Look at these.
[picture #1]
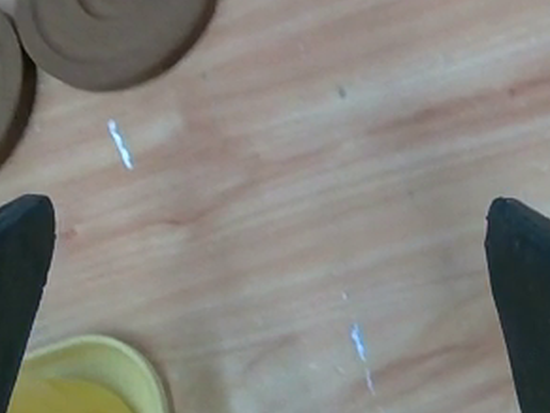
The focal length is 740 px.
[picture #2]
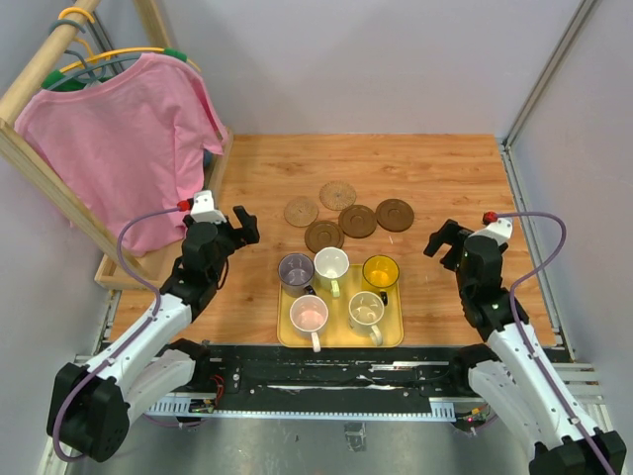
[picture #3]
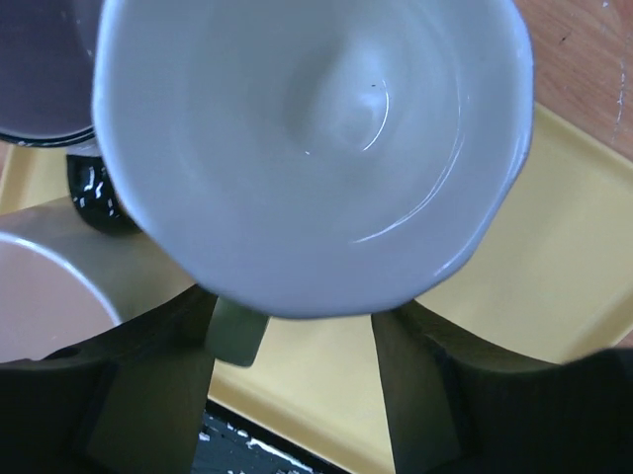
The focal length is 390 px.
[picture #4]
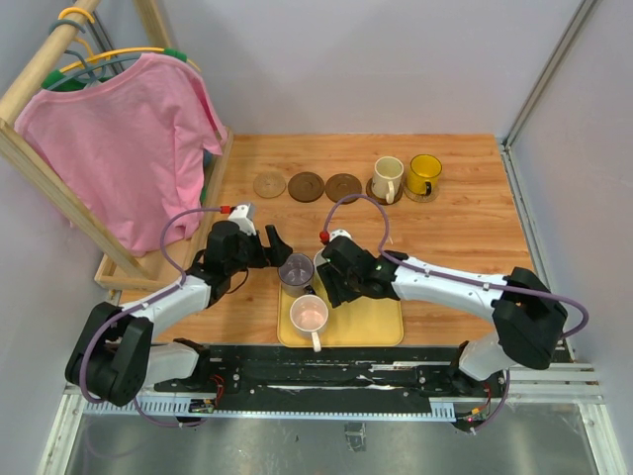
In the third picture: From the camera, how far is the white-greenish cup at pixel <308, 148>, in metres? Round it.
0.17 m
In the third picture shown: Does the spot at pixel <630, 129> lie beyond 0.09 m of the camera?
yes
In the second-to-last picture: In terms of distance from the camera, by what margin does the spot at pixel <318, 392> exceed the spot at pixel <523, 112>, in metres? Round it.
0.16 m
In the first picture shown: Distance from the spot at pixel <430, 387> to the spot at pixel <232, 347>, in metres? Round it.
0.08 m
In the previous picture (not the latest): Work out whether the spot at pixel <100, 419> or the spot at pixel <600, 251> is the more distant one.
the spot at pixel <600, 251>
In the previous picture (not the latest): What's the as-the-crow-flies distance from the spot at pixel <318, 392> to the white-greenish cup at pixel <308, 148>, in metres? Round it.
0.15 m
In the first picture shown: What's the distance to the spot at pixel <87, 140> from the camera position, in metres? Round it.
0.35 m
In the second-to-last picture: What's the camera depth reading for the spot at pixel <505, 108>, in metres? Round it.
0.07 m
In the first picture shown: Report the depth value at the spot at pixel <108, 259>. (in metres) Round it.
0.34 m
